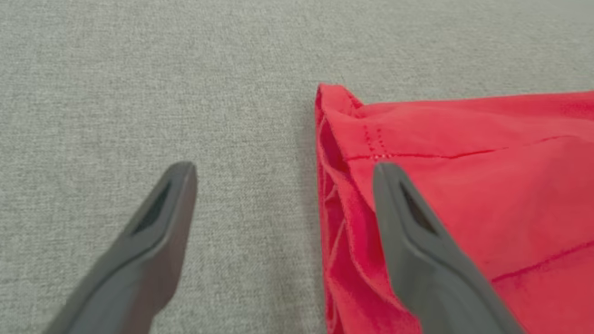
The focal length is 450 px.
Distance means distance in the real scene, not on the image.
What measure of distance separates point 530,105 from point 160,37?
186 millimetres

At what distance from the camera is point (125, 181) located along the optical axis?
0.157m

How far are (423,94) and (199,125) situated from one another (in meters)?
0.118

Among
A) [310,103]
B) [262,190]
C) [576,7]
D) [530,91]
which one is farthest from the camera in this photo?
[576,7]

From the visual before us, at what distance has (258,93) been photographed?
205 mm

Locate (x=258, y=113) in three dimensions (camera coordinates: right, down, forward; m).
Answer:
(-0.017, -0.024, 0.196)

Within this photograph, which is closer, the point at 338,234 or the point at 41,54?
the point at 338,234

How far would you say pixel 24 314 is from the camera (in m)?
0.122

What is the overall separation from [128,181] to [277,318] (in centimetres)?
7.1

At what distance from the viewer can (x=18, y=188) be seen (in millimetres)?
145

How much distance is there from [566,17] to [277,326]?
1.116 feet

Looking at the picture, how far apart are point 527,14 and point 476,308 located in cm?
32.7

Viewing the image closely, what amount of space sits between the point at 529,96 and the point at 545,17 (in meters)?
0.151

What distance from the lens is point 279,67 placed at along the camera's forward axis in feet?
0.724

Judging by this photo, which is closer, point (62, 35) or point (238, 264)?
point (238, 264)

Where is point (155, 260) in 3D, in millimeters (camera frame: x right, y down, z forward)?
(-25, 17, 79)

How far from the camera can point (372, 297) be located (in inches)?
5.47

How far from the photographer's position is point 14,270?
0.128 metres

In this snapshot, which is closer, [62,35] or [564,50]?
[62,35]

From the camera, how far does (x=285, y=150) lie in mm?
185

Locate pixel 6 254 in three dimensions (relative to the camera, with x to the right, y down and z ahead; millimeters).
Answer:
(-89, 27, 130)

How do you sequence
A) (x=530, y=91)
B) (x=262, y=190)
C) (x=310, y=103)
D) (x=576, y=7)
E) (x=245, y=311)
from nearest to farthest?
(x=245, y=311)
(x=262, y=190)
(x=310, y=103)
(x=530, y=91)
(x=576, y=7)

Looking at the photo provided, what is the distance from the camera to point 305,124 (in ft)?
0.648
